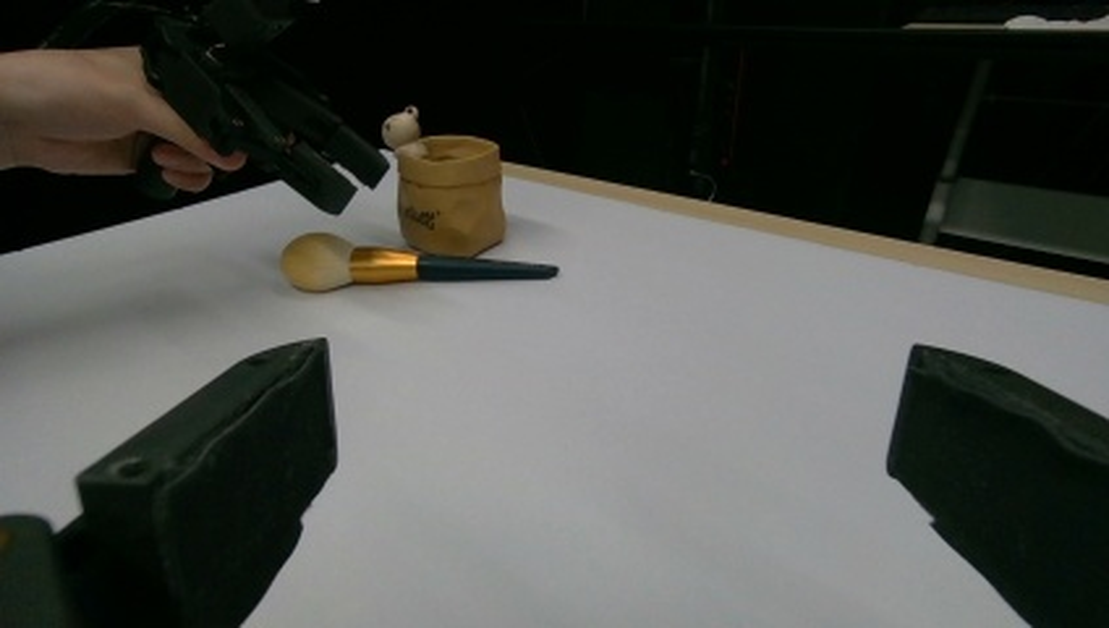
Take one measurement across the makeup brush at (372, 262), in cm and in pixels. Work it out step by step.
True size ≈ 16.5 cm
Edges: (283, 262), (527, 262)
Size in the image = 527 - 283 = 244 px
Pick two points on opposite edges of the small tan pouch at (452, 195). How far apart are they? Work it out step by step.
True size ≈ 7.6 cm
Edges: (398, 198), (499, 194)
Size in the image = sqrt((499 - 398)^2 + (198 - 194)^2) = 101 px
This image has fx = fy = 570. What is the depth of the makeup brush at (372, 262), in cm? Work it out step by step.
Distance = focal length * true size / size in the image = 570 * 16.5 / 244 = 38.5 cm
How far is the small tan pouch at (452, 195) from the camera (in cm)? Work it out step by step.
Distance = focal length * true size / size in the image = 570 * 7.6 / 101 = 42.9 cm
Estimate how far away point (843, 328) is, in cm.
33.2
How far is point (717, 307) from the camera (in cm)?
36.0
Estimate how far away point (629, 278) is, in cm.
39.8
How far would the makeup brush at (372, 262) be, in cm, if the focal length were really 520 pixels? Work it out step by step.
Distance = focal length * true size / size in the image = 520 * 16.5 / 244 = 35.2 cm
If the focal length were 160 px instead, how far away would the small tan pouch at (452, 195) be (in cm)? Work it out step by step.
Distance = focal length * true size / size in the image = 160 * 7.6 / 101 = 12.0 cm
